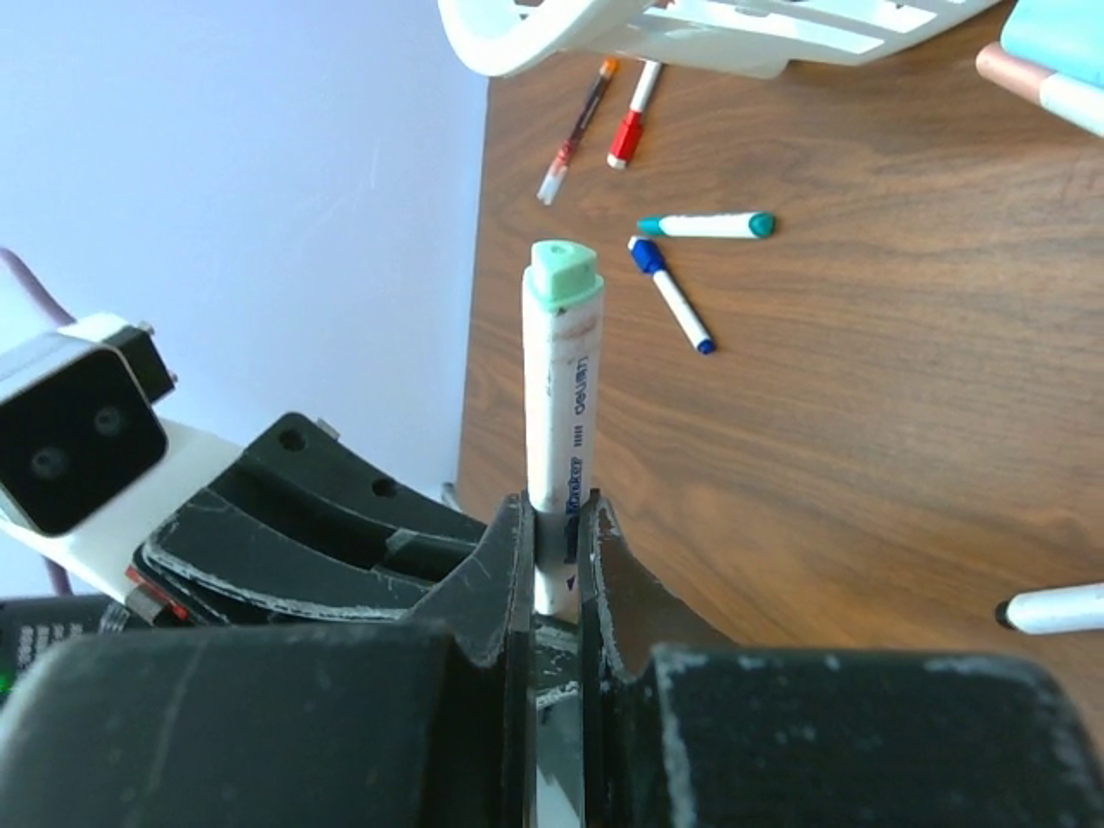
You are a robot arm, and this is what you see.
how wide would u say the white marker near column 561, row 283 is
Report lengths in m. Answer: approximately 0.012 meters
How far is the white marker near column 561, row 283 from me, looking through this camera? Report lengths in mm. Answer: approximately 103 millimeters
